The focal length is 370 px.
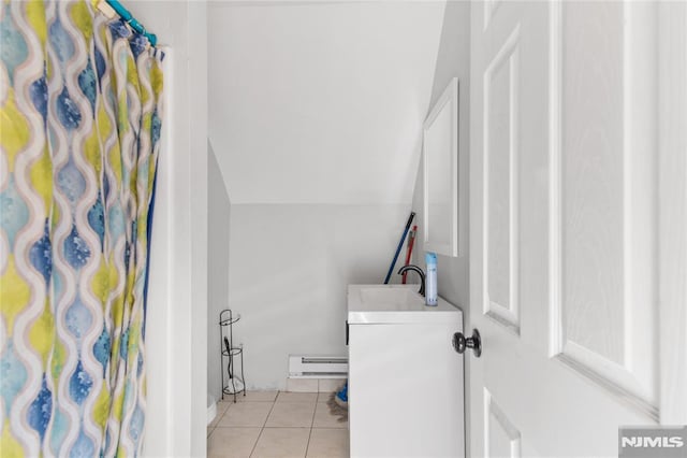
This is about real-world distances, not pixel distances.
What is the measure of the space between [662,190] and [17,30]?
1.10 m

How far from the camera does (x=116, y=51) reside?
40.3 inches

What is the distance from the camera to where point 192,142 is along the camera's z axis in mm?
1217

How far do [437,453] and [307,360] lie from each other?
54.3 inches

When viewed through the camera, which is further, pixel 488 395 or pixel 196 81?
pixel 196 81

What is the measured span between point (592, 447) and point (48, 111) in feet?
3.75

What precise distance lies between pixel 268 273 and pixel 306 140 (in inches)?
39.6

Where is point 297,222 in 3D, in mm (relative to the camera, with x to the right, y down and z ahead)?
(-332, -51, 2688)

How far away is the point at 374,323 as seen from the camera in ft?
4.66

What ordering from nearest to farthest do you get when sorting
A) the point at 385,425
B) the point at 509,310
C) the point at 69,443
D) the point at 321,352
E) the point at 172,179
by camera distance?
the point at 509,310 < the point at 69,443 < the point at 172,179 < the point at 385,425 < the point at 321,352

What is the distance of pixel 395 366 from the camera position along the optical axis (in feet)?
4.63

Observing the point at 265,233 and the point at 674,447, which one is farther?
the point at 265,233

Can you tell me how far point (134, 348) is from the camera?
108cm

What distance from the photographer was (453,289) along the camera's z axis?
1.59 metres

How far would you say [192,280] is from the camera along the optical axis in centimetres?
119

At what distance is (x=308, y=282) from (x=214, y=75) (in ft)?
4.81

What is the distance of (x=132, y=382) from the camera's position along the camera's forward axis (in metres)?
1.07

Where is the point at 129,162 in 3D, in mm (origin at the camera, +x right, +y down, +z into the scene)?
(-614, -189, 1057)

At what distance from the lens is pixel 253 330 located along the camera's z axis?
2680mm

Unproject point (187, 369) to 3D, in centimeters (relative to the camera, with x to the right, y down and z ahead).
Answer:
(-50, 45, 118)

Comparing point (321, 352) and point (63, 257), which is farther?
point (321, 352)

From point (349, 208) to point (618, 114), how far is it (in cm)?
227

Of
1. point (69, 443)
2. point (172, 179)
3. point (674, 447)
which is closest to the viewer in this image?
point (674, 447)
